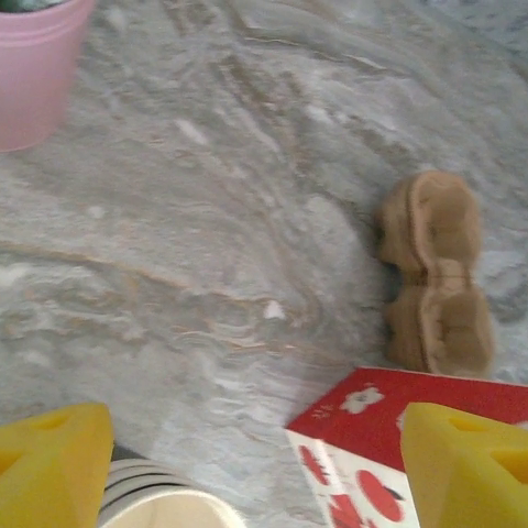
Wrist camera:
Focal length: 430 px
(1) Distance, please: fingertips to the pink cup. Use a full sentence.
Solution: From the end effector fingertips to the pink cup it is 21.1 centimeters.
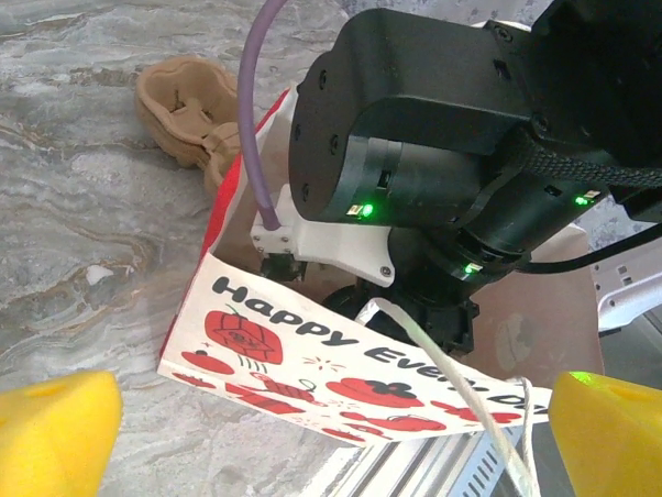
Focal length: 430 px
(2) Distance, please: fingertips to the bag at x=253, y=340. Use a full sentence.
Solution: From the end effector fingertips to the bag it is 13.8 centimeters.
